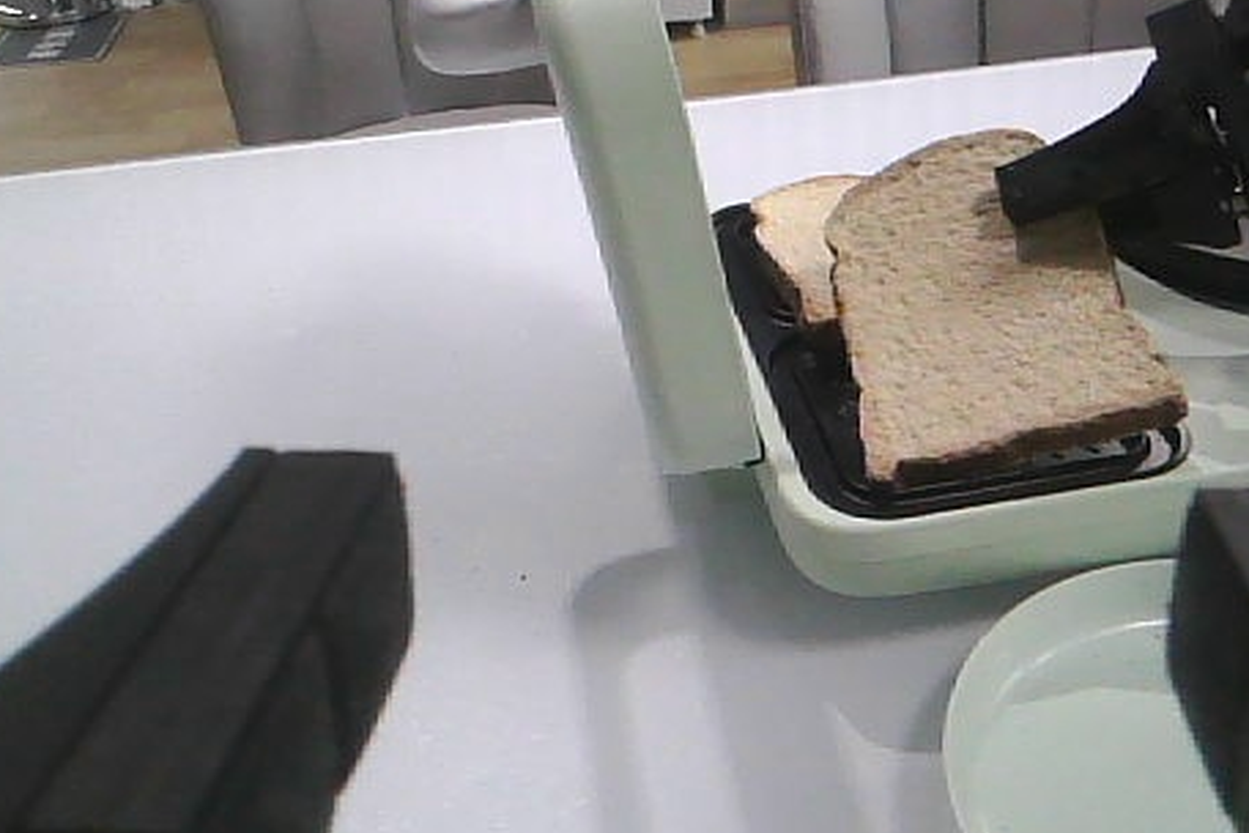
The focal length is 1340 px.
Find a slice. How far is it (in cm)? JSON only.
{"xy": [998, 349], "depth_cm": 46.1}
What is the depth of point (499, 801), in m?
0.408
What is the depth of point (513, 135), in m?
0.887
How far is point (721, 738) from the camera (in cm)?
42.7
